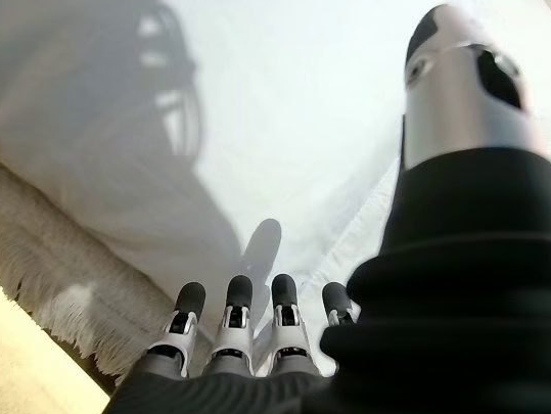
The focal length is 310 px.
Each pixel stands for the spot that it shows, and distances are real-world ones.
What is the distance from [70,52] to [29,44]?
0.03 metres

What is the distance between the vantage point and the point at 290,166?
0.20 metres

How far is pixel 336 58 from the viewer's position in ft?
0.72

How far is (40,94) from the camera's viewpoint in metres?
0.19

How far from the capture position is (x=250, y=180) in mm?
195

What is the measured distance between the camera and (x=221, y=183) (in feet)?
0.63

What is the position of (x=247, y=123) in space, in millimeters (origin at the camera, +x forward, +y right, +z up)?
(202, -17, 53)

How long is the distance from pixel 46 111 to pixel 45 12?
64mm

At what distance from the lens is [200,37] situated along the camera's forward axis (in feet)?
0.68

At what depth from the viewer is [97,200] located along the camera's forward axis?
19.8 centimetres

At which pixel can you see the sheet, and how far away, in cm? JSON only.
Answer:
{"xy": [274, 93], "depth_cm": 21.0}

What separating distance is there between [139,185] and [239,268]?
81 millimetres

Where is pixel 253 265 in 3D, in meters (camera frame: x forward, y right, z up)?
(0.189, -0.013, -0.036)

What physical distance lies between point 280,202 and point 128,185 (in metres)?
0.10

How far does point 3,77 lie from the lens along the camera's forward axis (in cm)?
19.3
